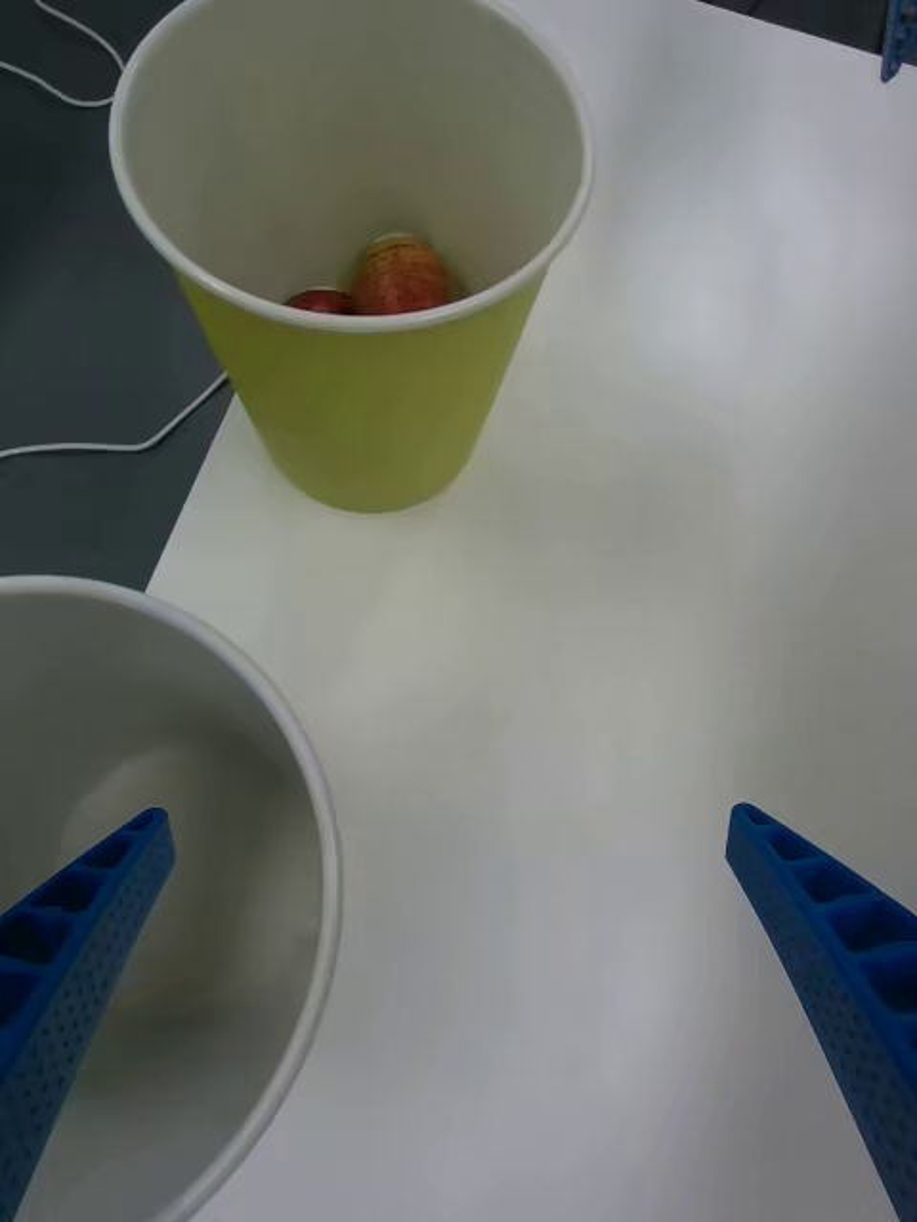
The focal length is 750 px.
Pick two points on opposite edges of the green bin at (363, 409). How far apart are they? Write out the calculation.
True size: about 15.8 cm
Opposite edges: (163, 256), (556, 256)
Apparent size = 556 - 163 = 393 px
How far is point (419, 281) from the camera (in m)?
0.447
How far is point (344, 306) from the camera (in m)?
0.483
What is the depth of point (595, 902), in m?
0.458
